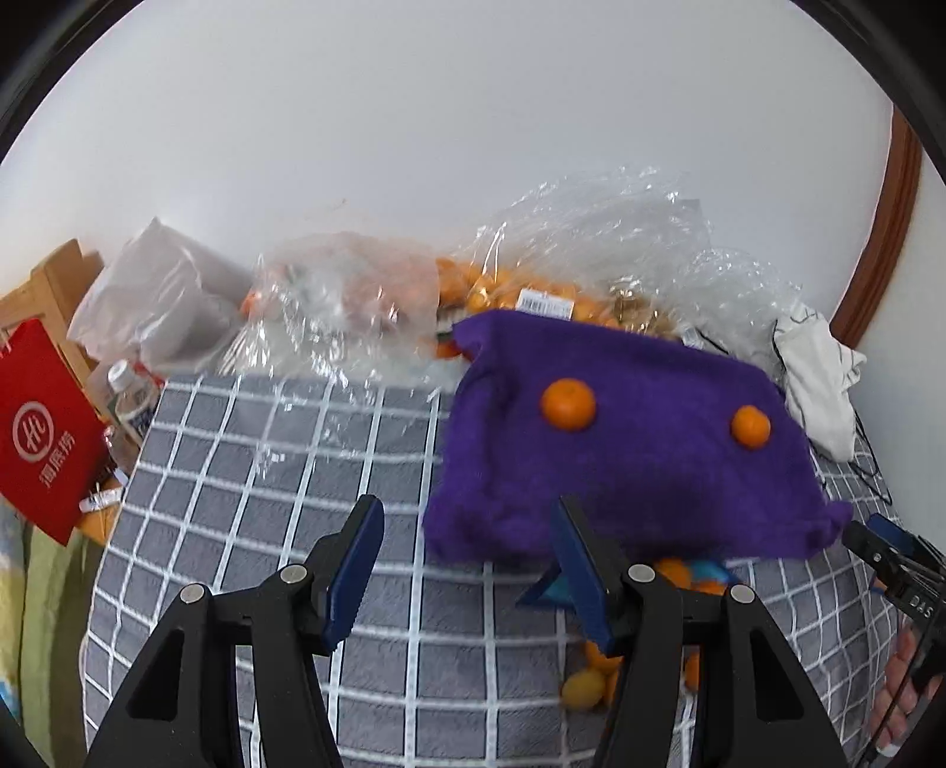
- Judging by the image, how wide do you think the orange at (566, 403) is?
- It measures about 0.043 metres.
- What's the spatial distance between the orange at (566, 403) and the white grid at (421, 638)?
- They're about 0.185 metres apart.
- In terms of distance to the camera, which is greater: the white grid at (421, 638) or the purple towel at (661, 478)?
- The purple towel is further away.
